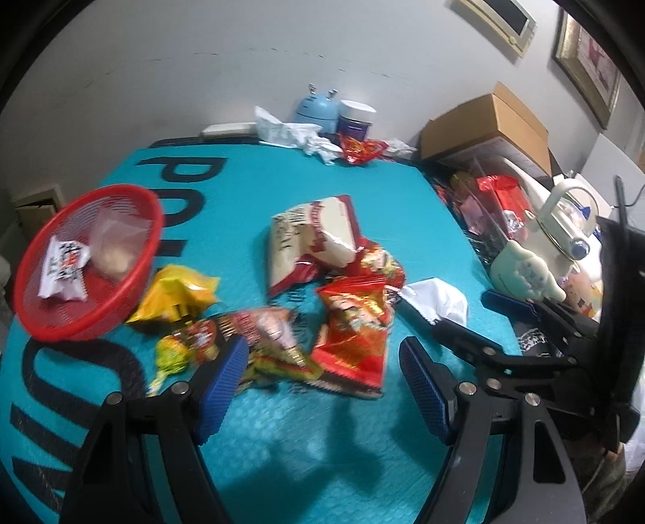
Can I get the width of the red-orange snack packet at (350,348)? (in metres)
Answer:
0.047
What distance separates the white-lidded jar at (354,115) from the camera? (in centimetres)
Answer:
40.1
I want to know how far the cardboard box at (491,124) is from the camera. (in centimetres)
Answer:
28.6
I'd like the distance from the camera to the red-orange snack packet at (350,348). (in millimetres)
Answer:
151
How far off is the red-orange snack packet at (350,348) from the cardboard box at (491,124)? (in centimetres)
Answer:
42.3
